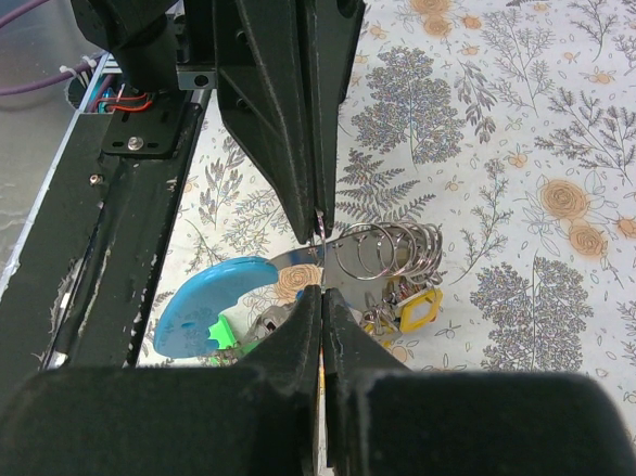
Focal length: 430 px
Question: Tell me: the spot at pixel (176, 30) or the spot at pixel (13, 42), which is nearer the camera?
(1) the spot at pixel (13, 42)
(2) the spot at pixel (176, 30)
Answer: 2

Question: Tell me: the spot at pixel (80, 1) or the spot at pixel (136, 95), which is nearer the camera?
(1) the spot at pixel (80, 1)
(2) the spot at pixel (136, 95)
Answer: 1

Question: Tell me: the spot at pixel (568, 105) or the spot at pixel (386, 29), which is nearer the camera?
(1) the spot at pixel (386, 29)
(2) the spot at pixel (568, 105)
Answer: 2

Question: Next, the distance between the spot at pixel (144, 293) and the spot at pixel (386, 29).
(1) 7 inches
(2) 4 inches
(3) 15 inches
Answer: 3

